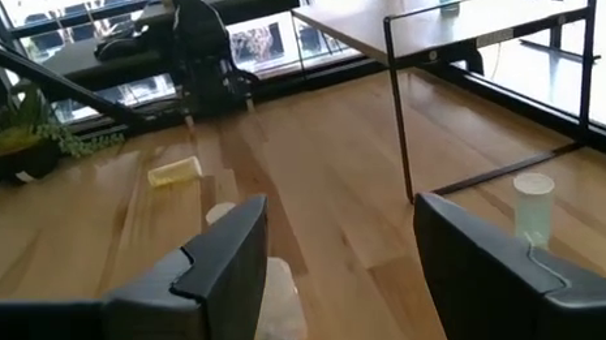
My fingers vs the white cap @ 532,183: how far apart, left to right (cm)? A rough figure will do.
Answer:
Right by 15 cm
If we only count the gripper's forward direction, how far is the white cap @ 532,183 from the fingertips (cm)? A rough figure will do.
Answer:
18 cm
